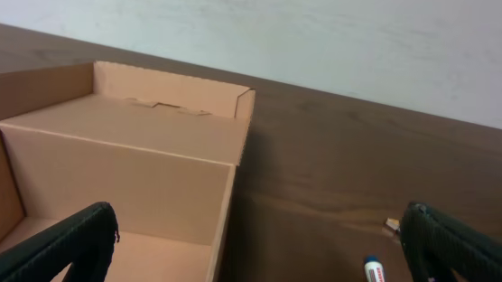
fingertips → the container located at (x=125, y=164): 174 mm
